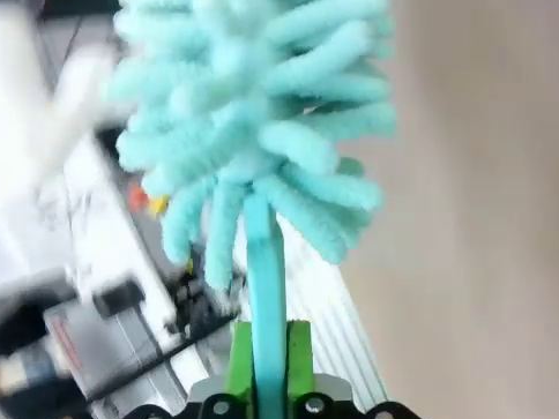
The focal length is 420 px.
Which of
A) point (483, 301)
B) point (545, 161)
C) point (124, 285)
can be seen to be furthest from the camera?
point (124, 285)

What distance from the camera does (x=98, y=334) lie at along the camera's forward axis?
1008 mm

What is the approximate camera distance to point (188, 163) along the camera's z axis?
0.097 metres

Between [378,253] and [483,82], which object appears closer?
[483,82]

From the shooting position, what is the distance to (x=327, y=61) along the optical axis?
91 millimetres

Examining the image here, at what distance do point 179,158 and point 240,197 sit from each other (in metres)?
0.018

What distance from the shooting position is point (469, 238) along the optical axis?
346 millimetres

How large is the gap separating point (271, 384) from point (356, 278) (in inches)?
13.45

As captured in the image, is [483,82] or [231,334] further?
[231,334]

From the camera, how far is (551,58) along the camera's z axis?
0.830 ft

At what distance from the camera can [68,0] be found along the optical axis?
172.2 centimetres

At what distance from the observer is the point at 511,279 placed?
32.7 cm

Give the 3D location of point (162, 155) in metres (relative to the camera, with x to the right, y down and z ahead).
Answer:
(-0.029, -0.014, 0.100)

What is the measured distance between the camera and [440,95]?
32.5 cm

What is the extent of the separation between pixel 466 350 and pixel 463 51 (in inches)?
11.07

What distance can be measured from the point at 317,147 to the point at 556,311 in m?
0.330

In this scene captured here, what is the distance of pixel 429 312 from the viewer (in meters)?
0.395

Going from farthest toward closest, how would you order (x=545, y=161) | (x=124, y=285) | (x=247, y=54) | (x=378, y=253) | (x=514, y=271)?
(x=124, y=285) → (x=378, y=253) → (x=514, y=271) → (x=545, y=161) → (x=247, y=54)

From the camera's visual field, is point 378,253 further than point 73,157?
No

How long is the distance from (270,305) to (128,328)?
40.18 inches

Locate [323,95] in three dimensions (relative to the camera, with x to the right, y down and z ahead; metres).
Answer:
(0.011, -0.027, 0.096)

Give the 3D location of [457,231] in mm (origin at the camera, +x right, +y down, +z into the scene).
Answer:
(160, 18, 352)

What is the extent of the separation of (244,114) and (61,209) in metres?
1.014
